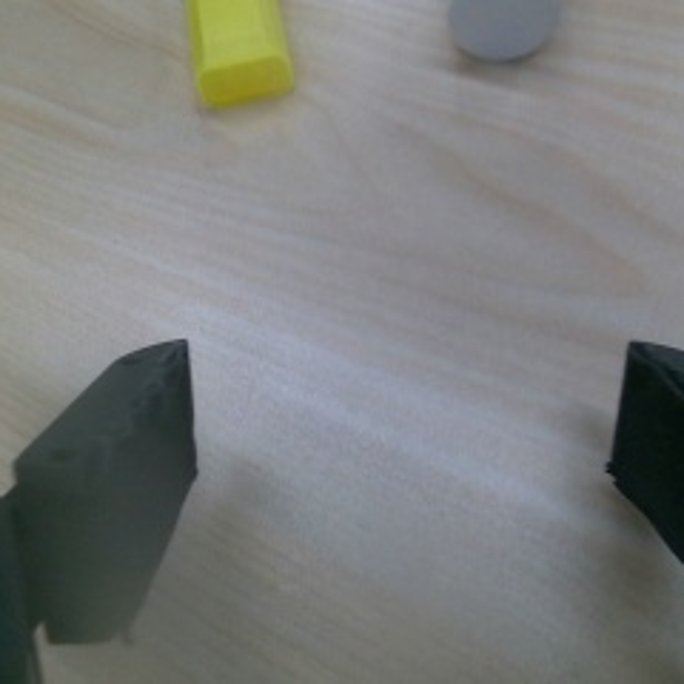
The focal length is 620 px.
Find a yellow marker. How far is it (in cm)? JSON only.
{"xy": [237, 41], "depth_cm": 14.8}
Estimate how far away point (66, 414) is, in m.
0.07
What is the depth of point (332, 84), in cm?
15.7
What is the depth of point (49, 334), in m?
0.13
